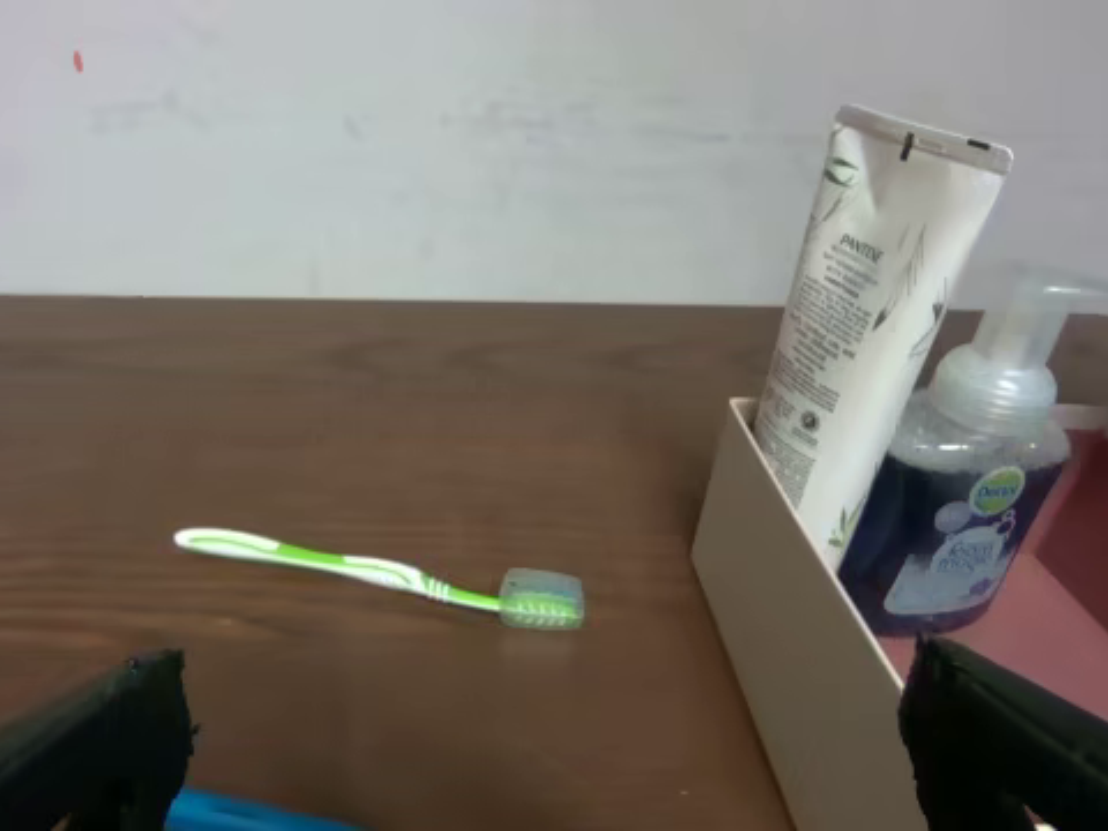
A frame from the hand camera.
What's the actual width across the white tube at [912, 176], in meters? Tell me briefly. Something like 0.054 meters.
